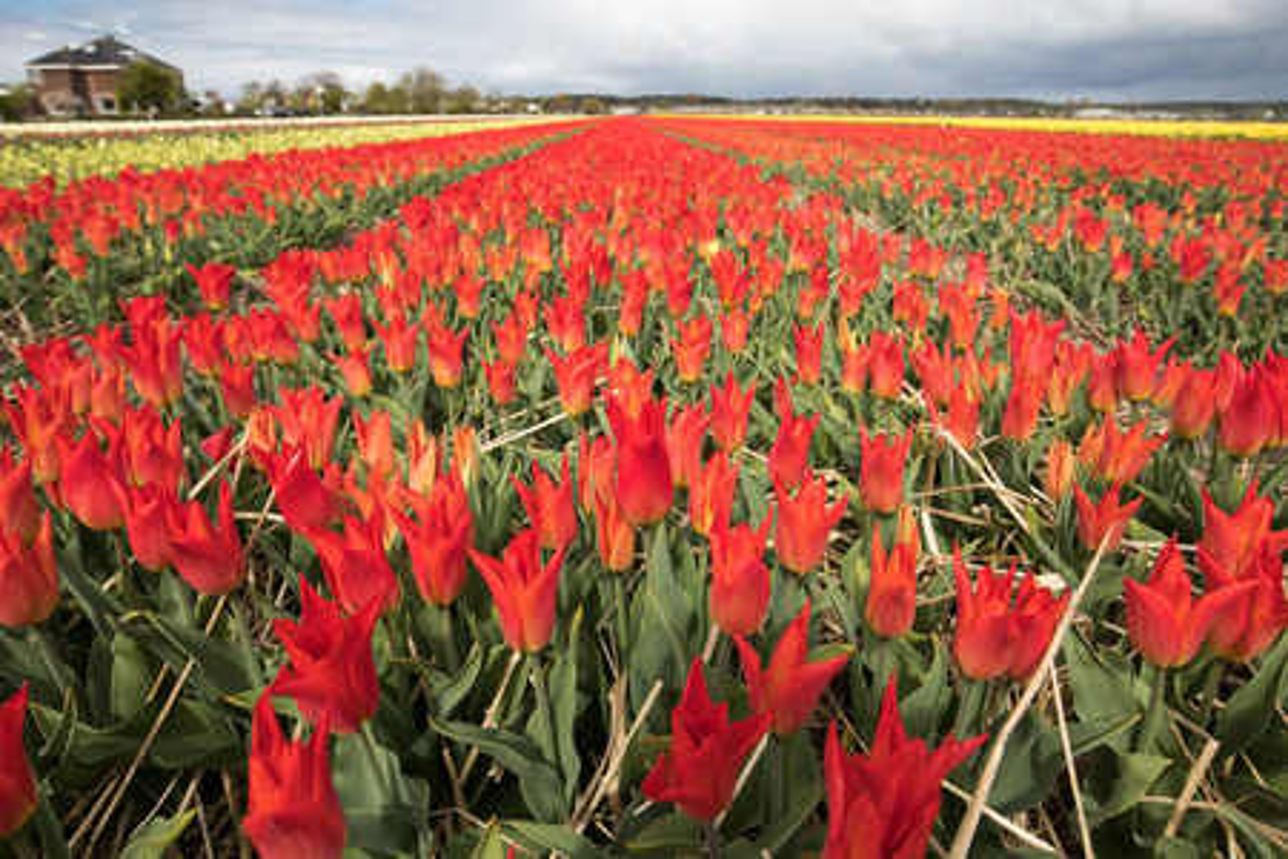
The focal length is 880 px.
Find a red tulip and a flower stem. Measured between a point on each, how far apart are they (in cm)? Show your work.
Red tulip: pixel (702, 754), depth ≈ 39.6 cm
Flower stem: pixel (545, 708), depth ≈ 55.0 cm
Offset across the image ≈ 9.3 cm
Depth offset = 55.0 − 39.6 = 15.4 cm
Distance = √(offset across the image² + depth offset²) = √(9.3² + 15.4²) = 18.0 cm
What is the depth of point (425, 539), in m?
0.528
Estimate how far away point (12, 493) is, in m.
0.587
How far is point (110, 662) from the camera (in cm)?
62.9
